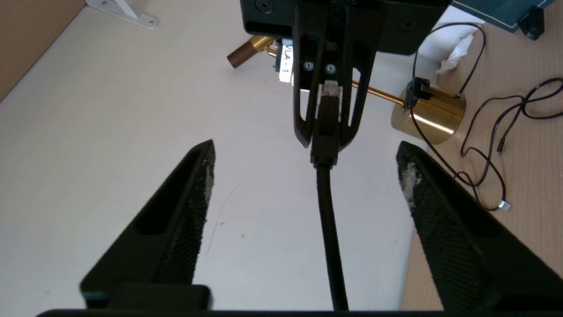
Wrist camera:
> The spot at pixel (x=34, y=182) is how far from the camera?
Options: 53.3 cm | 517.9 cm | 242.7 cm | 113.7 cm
53.3 cm
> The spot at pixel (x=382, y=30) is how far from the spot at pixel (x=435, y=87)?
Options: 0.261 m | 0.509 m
0.509 m
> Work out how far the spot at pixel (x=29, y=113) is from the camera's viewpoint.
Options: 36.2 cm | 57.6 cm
57.6 cm
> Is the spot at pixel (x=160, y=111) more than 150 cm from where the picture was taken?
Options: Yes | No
No
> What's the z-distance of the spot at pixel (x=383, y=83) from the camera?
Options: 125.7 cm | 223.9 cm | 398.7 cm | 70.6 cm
70.6 cm
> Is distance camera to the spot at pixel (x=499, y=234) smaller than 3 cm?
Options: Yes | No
No
